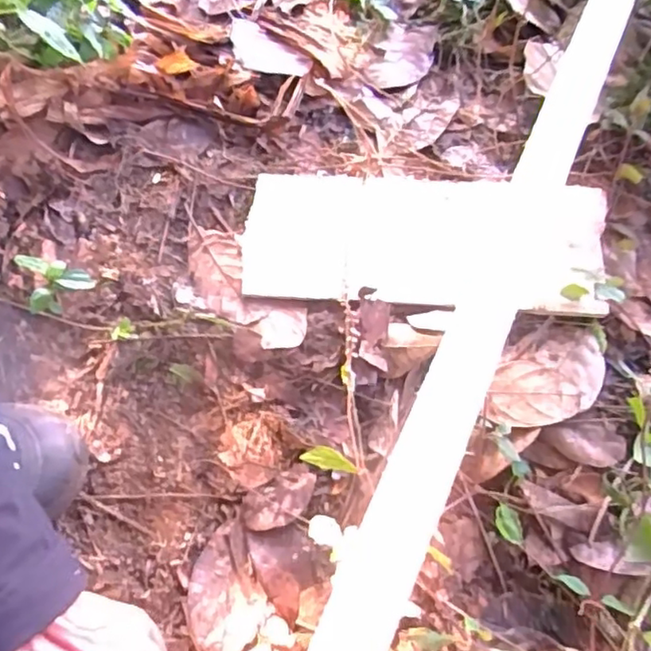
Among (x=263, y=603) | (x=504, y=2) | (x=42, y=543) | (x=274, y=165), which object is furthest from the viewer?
(x=504, y=2)

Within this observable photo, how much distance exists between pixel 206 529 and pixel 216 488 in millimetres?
31

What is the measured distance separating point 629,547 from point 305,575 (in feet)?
0.753

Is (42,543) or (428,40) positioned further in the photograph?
(428,40)

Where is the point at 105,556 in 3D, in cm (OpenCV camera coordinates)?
(-16.5, 17.3, 47.2)

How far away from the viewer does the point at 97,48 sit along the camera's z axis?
60.2 cm

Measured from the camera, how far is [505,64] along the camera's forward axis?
66.0 centimetres

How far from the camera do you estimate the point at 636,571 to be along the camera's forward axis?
17.23 inches

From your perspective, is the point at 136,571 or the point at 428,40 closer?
the point at 136,571

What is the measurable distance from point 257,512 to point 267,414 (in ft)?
0.249

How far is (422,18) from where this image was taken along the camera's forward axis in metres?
0.694

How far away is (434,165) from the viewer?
592 mm

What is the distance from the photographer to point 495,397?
0.492m

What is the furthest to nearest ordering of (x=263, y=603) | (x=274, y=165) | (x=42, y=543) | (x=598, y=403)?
(x=274, y=165) → (x=598, y=403) → (x=263, y=603) → (x=42, y=543)

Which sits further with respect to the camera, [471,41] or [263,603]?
[471,41]

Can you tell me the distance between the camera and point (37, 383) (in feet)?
1.726

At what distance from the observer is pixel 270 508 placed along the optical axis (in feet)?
1.551

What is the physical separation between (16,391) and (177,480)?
15.7 cm

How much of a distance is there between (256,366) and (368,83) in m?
0.331

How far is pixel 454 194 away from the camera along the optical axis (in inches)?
22.71

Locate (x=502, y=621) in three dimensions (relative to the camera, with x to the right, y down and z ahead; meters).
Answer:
(0.124, 0.208, 0.442)

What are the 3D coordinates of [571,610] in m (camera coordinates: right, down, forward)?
(0.173, 0.201, 0.444)

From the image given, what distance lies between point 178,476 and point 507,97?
0.480 m
